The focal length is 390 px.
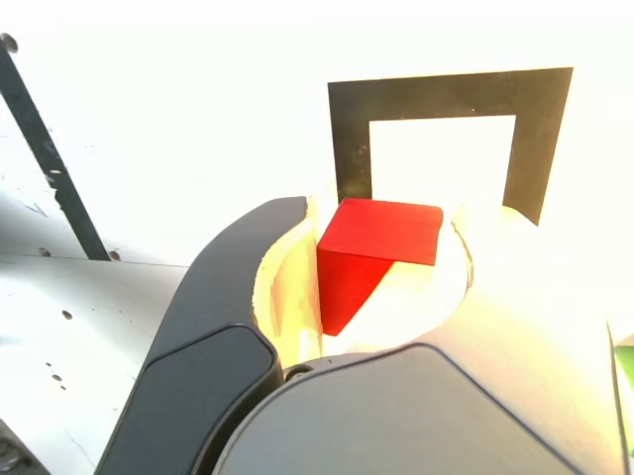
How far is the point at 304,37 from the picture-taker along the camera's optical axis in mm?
164

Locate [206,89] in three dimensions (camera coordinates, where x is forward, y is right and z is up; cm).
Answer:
(18.8, -5.3, 7.3)

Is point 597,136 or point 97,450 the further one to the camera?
point 97,450

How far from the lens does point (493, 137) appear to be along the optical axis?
0.548ft

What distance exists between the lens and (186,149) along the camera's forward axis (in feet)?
0.69

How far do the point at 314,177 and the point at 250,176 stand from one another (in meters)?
0.04

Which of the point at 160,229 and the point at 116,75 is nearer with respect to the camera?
the point at 116,75

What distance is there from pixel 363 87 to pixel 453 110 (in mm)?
40

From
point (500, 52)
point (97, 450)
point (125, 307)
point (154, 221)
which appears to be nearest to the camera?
point (500, 52)

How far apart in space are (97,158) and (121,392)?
0.839ft

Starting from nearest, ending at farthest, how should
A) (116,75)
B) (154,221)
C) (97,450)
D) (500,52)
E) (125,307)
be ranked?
(500,52), (116,75), (154,221), (125,307), (97,450)

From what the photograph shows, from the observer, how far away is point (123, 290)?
288 millimetres

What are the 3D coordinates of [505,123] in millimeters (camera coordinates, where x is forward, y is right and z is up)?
(163, 81, 49)

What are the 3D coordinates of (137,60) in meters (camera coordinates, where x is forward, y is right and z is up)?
(0.189, -0.087, 0.087)

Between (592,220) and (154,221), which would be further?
(154,221)

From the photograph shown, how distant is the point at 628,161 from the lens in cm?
15.9

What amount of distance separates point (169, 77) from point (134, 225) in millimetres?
103

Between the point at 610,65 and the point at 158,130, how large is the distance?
205mm

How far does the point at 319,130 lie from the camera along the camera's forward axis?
0.607 ft

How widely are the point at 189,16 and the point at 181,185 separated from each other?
0.290 feet

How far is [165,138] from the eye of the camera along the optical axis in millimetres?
208

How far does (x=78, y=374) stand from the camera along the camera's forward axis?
37.8 cm

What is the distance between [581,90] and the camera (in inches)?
5.90
